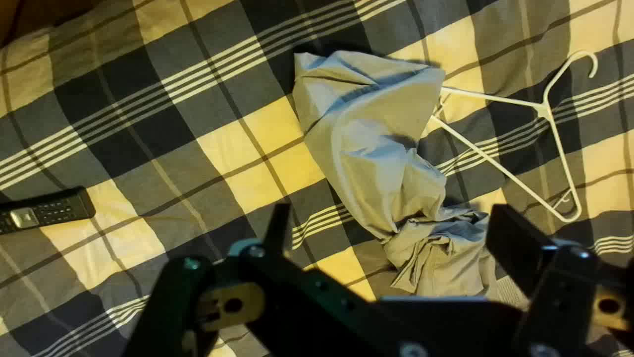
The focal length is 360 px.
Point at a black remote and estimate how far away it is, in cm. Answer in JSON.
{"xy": [49, 210], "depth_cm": 58.5}
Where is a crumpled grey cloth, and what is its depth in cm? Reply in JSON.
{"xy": [371, 134], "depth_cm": 55.3}
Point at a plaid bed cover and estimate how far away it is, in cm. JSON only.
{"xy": [233, 144], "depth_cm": 58.5}
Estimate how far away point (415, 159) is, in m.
0.561
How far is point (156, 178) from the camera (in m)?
0.595
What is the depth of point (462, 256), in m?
0.621
